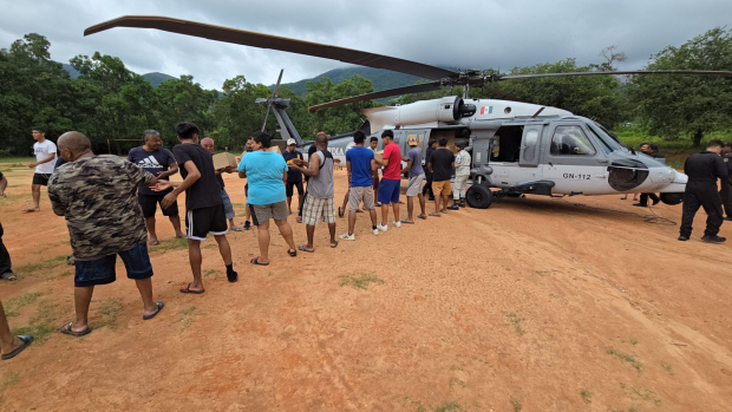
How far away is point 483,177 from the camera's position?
8.34m

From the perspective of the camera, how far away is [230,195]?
10.4 meters

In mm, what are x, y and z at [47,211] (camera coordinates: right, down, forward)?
(-7504, 139, 7332)

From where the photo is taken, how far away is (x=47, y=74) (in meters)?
30.1

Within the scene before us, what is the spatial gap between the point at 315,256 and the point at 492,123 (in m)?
6.14

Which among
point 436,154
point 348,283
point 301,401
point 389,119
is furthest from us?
point 389,119

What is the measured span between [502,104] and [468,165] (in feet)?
7.37

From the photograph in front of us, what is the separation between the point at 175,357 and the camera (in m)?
2.37

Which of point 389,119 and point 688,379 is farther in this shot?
point 389,119

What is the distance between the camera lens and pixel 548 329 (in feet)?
9.16

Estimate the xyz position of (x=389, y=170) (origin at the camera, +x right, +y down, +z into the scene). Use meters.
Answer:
(0.42, -0.65, 5.67)

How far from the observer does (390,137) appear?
6.04 metres

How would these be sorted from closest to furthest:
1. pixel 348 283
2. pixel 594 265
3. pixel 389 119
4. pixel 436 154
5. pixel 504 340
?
1. pixel 504 340
2. pixel 348 283
3. pixel 594 265
4. pixel 436 154
5. pixel 389 119

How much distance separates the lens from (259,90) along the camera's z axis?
121 ft

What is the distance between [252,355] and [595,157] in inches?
302

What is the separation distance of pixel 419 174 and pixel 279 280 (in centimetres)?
382

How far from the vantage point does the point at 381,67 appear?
270 inches

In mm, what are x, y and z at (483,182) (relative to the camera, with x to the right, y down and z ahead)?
(3153, -634, 8344)

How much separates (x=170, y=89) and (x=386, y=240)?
44662 mm

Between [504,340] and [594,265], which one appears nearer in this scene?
[504,340]

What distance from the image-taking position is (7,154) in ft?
88.0

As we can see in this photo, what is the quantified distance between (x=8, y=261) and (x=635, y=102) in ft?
86.5
